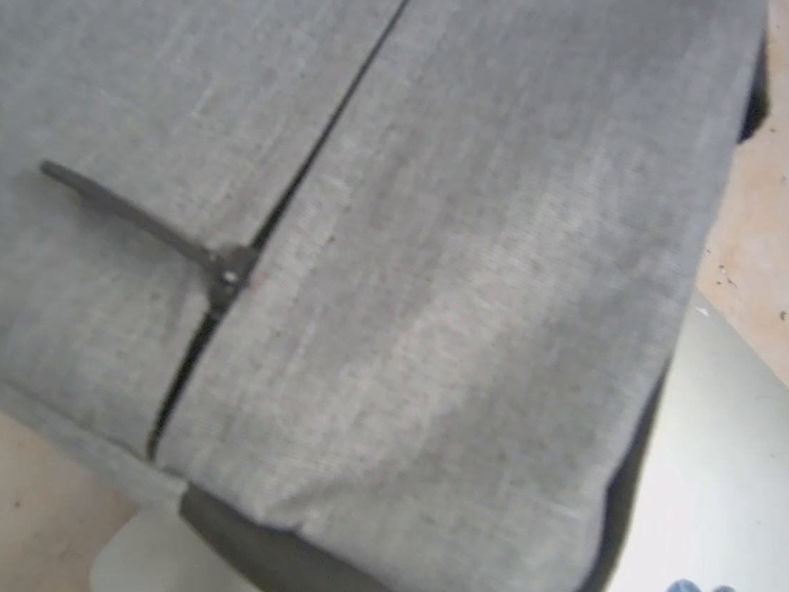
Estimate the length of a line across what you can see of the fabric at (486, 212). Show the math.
Real size ≈ 6.3 cm
Opposite edges: (329, 138), (684, 307)
Size in the image = sqrt((684 - 329)^2 + (307 - 138)^2) = 393 px
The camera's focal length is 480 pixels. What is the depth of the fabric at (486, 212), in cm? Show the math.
Distance from the camera = focal length * real size / size in the image = 480 * 6.3 / 393 = 7.7 cm
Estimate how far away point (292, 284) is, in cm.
7.4
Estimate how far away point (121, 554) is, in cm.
11.9
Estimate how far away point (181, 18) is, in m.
0.084
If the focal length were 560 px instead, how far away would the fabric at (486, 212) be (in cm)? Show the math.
Distance from the camera = focal length * real size / size in the image = 560 * 6.3 / 393 = 9.0 cm
